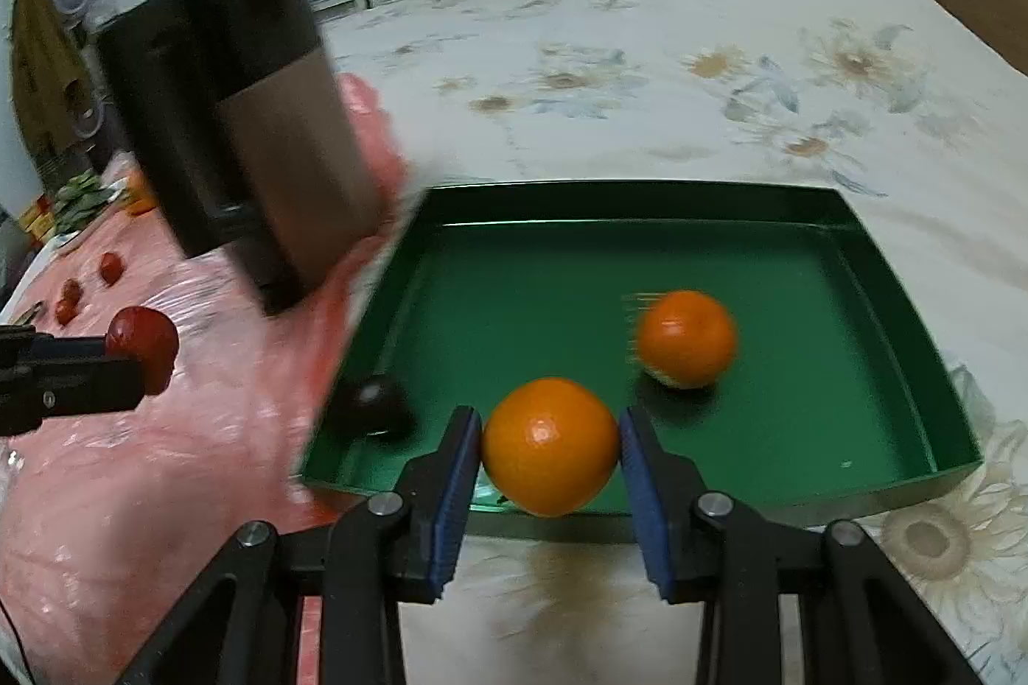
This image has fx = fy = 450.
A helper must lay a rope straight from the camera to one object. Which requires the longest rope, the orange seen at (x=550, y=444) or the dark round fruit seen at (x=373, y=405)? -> The dark round fruit.
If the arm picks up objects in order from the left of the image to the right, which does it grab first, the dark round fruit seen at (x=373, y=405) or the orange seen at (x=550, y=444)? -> The dark round fruit.
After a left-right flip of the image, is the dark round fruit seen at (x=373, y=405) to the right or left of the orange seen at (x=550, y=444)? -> Right.
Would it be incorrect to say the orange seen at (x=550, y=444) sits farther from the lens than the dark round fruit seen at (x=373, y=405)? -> Yes.
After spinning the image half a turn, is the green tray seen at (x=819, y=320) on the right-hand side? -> No.
